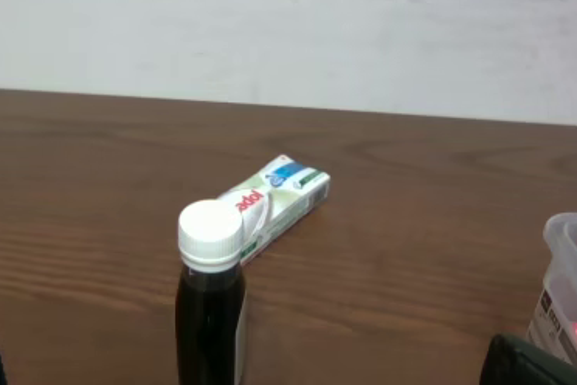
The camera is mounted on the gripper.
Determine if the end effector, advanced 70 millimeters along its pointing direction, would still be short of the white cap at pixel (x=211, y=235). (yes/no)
Yes.
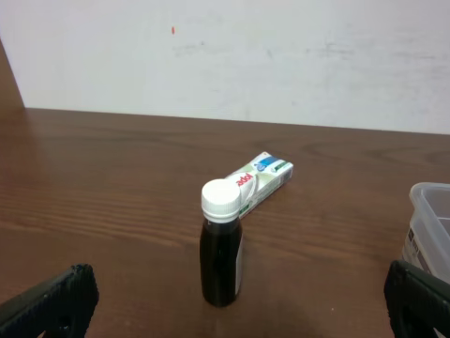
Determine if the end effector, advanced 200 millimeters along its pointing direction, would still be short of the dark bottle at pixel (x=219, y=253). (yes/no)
No.
